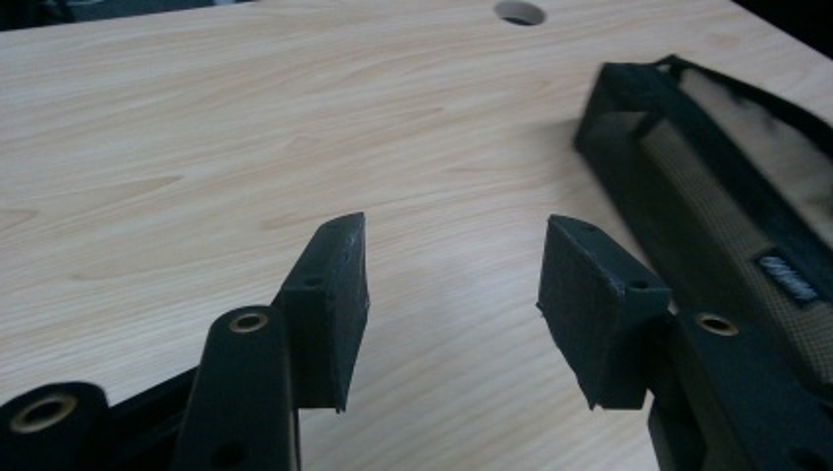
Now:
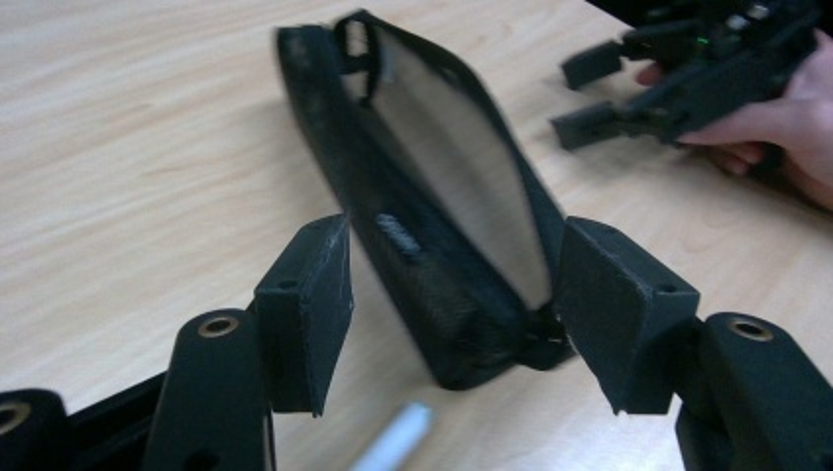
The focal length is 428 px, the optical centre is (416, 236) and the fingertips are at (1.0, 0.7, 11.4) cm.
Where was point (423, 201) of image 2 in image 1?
[811, 239]
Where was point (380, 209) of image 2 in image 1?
[765, 248]
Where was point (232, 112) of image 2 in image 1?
[514, 127]
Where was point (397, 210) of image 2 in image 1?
[785, 251]
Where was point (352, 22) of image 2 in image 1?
[663, 65]
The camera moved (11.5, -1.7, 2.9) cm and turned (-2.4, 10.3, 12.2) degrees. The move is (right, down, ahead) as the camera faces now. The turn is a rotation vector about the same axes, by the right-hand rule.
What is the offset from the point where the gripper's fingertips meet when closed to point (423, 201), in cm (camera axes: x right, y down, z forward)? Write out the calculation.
Same point in image 1: (811, 239)
Lens distortion: small
With the camera's turn undone = (811, 239) rotated by (2.4, -10.3, -12.2) degrees = (681, 156)
Disparity in x = 681 − 423 = 258 px
Pixels from centre = 681 − 416 = 265 px
Depth = (focal length × move right − pixels from centre × move ahead) / disparity = (428 × 11.5 − 265 × 2.9) / 258 = (4922 − 768.5) / 258 = 4153.5 / 258 = 16.1 cm
Right of the camera = (x − centre x) × depth / focal length = (423 − 416) × 16.1 / 428 = 0.3 cm
Down from the camera = (y − centre y) × depth / focal length = (201 − 236) × 16.1 / 428 = -1.3 cm
From the fingertips = (right, down, depth) − fingertips = (0.3, -1.3, 16.1) − (1.0, 0.7, 11.4) = (-0.7, -2.0, 4.7) cm
Between the fingers? no
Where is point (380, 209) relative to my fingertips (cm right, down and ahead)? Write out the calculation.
Same point in image 1: (765, 248)
Lens distortion: small
With the camera's turn undone = (765, 248) rotated by (2.4, -10.3, -12.2) degrees = (647, 172)
Disparity in x = 647 − 380 = 267 px
Pixels from centre = 647 − 416 = 231 px
Depth = (focal length × move right − pixels from centre × move ahead) / disparity = (428 × 11.5 − 231 × 2.9) / 267 = (4922 − 669.9) / 267 = 4252.1 / 267 = 15.9 cm
Right of the camera = (x − centre x) × depth / focal length = (380 − 416) × 15.9 / 428 = -1.3 cm
Down from the camera = (y − centre y) × depth / focal length = (209 − 236) × 15.9 / 428 = -1.0 cm
From the fingertips = (right, down, depth) − fingertips = (-1.3, -1.0, 15.9) − (1.0, 0.7, 11.4) = (-2.3, -1.7, 4.5) cm
Between the fingers? no
